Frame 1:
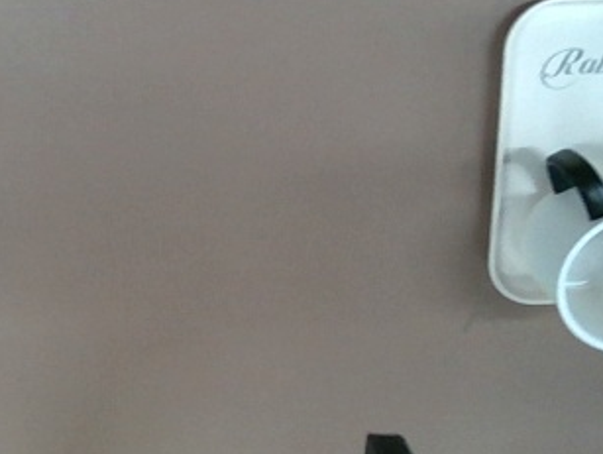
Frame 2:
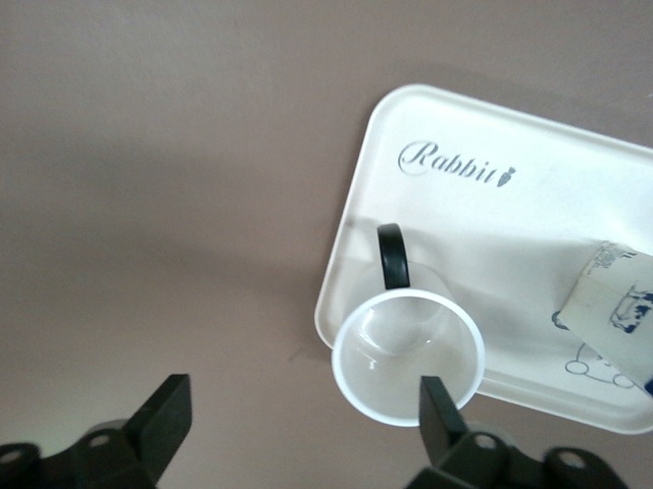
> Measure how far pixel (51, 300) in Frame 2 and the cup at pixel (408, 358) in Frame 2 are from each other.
~32.3 centimetres
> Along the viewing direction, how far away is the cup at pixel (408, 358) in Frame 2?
33.1 centimetres from the camera.
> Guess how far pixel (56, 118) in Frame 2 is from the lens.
Somewhere near 31.5 centimetres.
